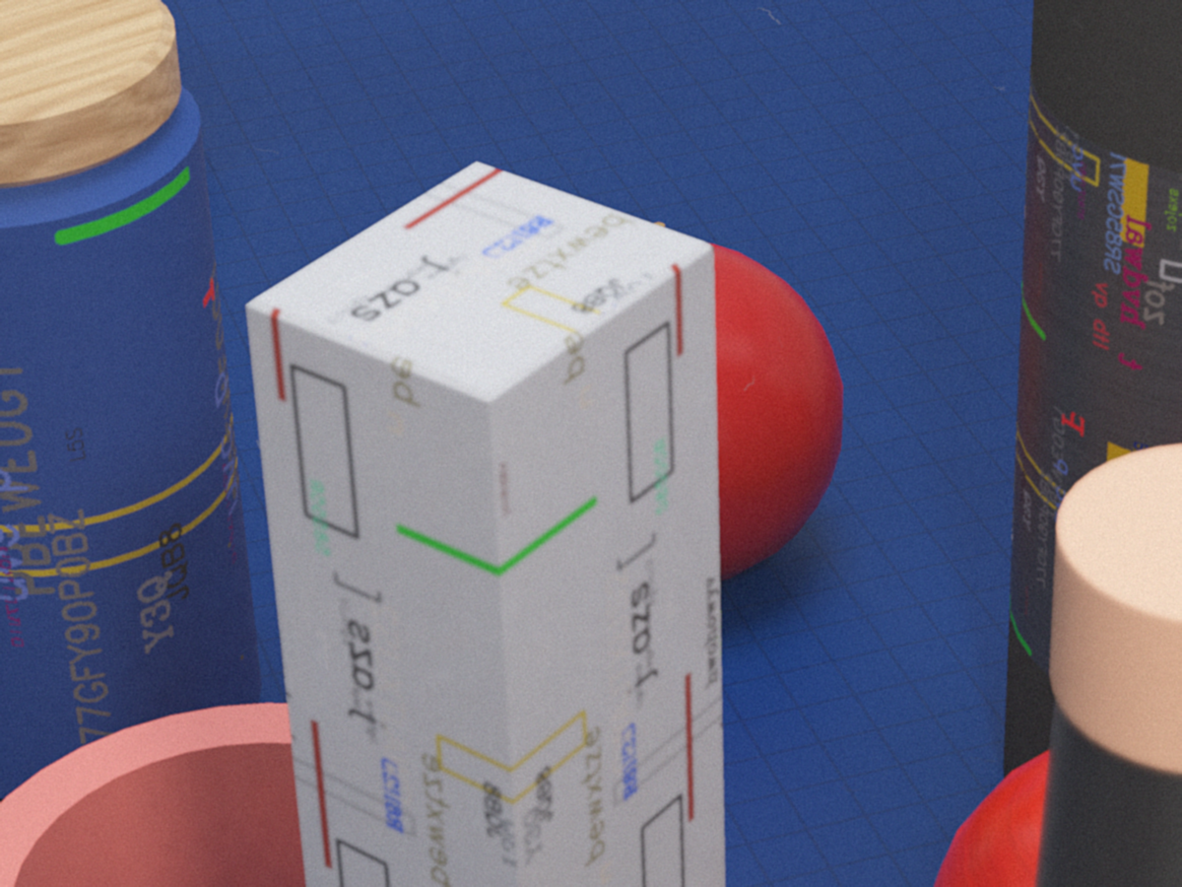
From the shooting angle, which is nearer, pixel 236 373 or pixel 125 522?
pixel 125 522

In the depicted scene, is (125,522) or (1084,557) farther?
(125,522)

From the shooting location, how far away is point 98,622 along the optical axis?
627 millimetres

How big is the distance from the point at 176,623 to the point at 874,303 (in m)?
0.23

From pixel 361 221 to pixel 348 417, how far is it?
0.44m

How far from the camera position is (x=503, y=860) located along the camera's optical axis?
1.406ft

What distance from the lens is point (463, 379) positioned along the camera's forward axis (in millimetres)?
393

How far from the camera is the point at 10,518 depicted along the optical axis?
612 millimetres

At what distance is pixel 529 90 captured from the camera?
2.962 feet

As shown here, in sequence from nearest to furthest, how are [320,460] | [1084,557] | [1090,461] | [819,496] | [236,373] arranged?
[1084,557] < [320,460] < [1090,461] < [819,496] < [236,373]

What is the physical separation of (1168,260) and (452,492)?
0.19 meters

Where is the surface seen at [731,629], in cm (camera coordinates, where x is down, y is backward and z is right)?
(3.8, -69.8, 2.9)

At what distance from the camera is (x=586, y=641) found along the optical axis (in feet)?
1.39

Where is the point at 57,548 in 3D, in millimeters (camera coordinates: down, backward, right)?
(19, -616, -96)

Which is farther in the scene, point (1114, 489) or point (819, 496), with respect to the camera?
point (819, 496)

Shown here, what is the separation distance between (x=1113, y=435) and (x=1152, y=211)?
0.04 meters

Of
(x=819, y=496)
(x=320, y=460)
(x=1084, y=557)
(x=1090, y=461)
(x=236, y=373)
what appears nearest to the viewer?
(x=1084, y=557)

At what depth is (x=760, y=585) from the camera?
71.1 centimetres

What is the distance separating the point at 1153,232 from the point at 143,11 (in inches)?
7.18

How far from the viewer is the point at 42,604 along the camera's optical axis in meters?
0.62

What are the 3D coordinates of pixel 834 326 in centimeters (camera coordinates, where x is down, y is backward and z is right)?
(-2.7, -79.7, 5.7)

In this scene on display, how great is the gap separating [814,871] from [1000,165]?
10.93 inches

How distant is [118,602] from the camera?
0.63 metres
